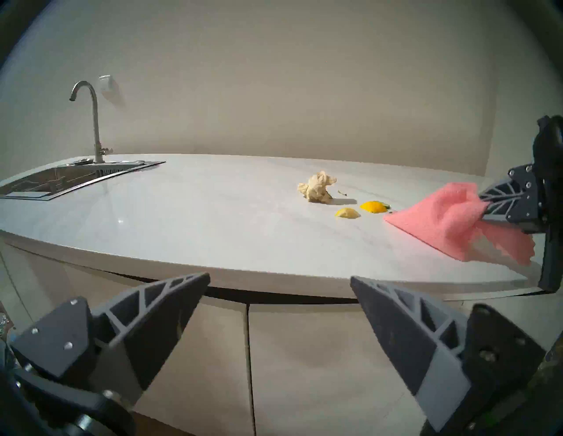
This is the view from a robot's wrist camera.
1. is the cabinets at 320,350 nearer to camera compared to the point at 417,60
yes
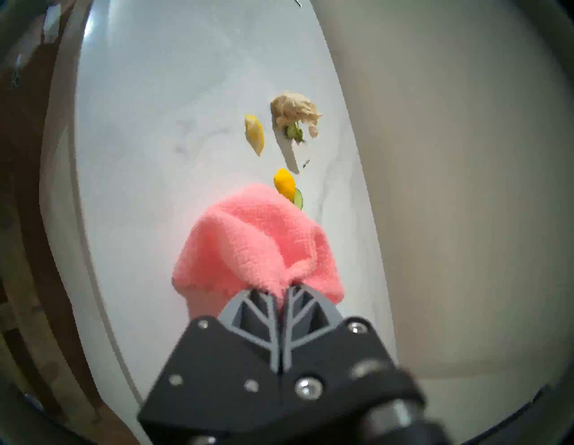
2. is the point at 328,290 nearer to camera compared to the point at 127,216
no
